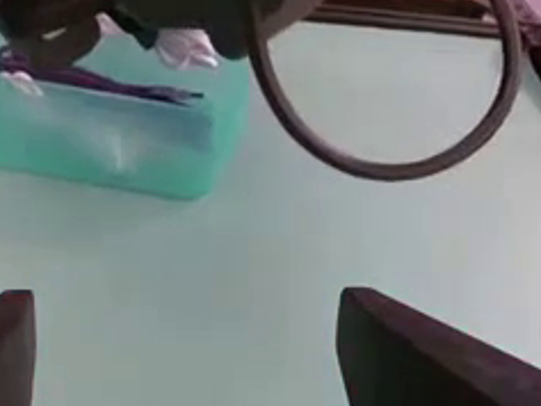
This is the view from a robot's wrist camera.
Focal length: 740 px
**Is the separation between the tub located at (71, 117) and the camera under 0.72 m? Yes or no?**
yes

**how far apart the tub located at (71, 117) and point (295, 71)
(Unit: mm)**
209 mm

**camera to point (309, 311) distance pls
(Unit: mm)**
375 mm

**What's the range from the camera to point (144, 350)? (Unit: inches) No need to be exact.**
13 in

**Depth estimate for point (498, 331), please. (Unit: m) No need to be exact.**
0.39 m

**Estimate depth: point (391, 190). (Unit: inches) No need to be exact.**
18 in

